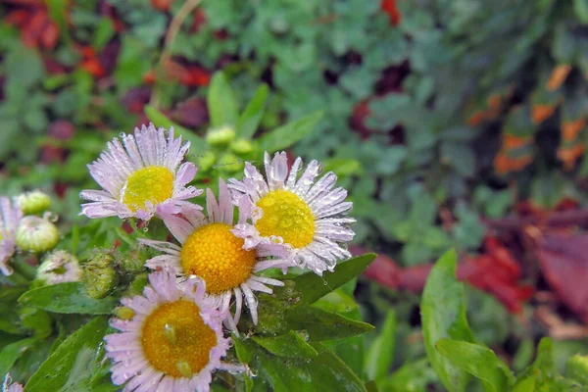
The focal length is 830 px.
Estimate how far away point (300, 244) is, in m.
0.111
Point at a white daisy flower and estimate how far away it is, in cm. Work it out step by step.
Position in the image: (218, 255)
Edge pixels: (165, 216), (270, 292)
Span in pixels = sqrt((270 - 165)^2 + (292 - 216)^2) = 130 px
Physical span ≈ 1.7 cm
Depth = focal length * physical span / span in pixels = 830 * 1.7 / 130 = 10.9 cm
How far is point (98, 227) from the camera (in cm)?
13.2
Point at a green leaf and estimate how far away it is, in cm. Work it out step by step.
Position in the image: (68, 300)
Edge pixels: (23, 295), (116, 305)
Span in pixels = sqrt((116 - 23)^2 + (305 - 295)^2) = 94 px
Physical span ≈ 1.3 cm
Depth = focal length * physical span / span in pixels = 830 * 1.3 / 94 = 11.5 cm
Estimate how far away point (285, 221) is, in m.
0.111
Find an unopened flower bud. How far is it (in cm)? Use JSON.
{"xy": [60, 269], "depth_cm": 11.7}
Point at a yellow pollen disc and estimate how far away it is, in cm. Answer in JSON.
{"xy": [181, 342], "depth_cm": 10.6}
